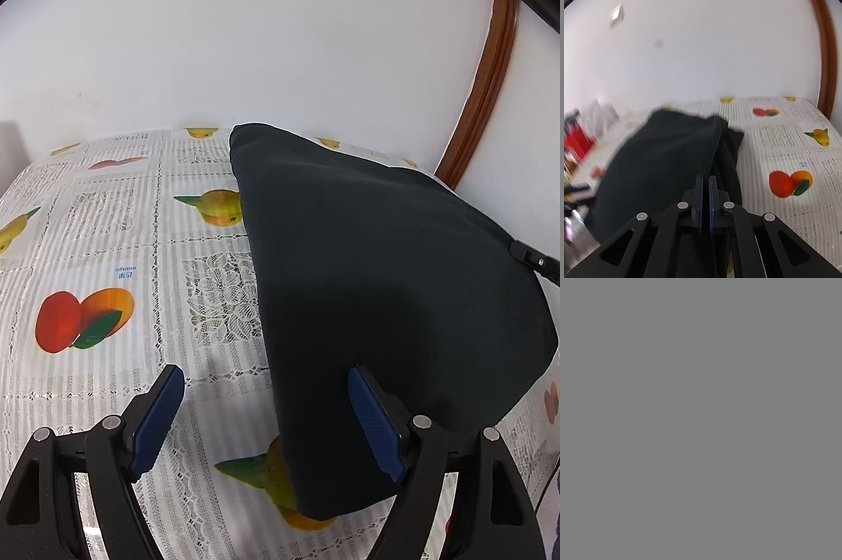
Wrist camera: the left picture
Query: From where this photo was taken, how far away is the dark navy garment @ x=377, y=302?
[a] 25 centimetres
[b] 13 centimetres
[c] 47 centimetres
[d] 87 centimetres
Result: b
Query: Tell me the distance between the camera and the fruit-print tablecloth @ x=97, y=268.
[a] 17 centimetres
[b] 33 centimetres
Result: a
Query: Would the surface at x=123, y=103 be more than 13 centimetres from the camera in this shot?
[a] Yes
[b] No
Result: a
